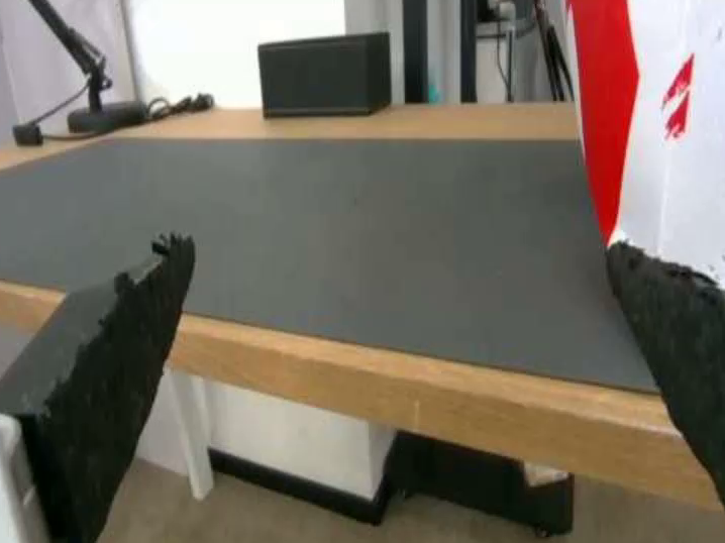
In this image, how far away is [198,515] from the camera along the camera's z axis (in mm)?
1297

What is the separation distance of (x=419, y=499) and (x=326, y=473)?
0.24m

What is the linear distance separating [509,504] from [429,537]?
19.6 cm

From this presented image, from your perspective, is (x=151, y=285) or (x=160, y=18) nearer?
(x=151, y=285)

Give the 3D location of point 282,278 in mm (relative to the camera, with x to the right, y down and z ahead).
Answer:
(-54, 4, 339)

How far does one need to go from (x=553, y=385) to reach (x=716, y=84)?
0.361ft

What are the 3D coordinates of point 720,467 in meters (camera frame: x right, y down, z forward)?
(0.065, 0.027, 0.091)

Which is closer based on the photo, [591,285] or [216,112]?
[591,285]

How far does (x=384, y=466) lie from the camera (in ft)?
4.15

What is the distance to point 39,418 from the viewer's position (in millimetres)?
71

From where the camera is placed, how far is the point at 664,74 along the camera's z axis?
0.646 ft

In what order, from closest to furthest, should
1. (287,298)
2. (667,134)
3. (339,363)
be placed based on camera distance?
(667,134), (339,363), (287,298)

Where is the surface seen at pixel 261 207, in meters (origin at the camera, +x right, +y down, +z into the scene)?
(-0.094, -0.044, 0.460)

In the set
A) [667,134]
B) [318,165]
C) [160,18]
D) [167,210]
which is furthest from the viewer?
[160,18]

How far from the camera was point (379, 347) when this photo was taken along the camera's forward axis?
261 mm

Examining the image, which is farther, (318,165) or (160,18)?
(160,18)

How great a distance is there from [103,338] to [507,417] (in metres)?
0.18

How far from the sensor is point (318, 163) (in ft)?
1.88

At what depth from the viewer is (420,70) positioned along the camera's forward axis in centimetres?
100.6

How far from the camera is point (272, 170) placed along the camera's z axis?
564 millimetres

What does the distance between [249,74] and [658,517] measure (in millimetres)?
1196

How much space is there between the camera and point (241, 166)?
1.942 feet

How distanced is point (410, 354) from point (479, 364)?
0.113 feet
